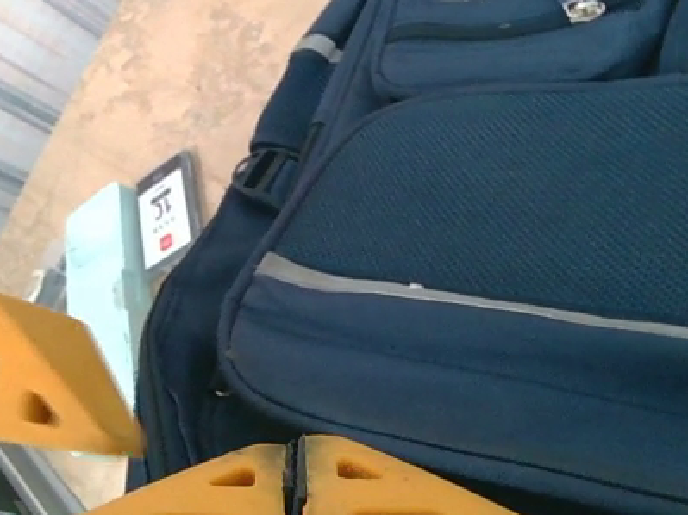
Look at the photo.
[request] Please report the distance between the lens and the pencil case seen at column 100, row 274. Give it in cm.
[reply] I'd estimate 48 centimeters.
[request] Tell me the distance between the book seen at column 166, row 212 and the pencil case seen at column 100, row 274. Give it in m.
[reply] It comes to 0.07 meters.
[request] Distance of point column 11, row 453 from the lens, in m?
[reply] The depth is 0.49 meters.
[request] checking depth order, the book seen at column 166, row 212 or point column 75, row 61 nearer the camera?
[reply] The book seen at column 166, row 212 is closer to the camera.
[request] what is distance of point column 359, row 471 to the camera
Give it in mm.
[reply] Depth: 83 millimeters.
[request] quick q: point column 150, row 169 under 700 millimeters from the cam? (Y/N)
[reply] Y
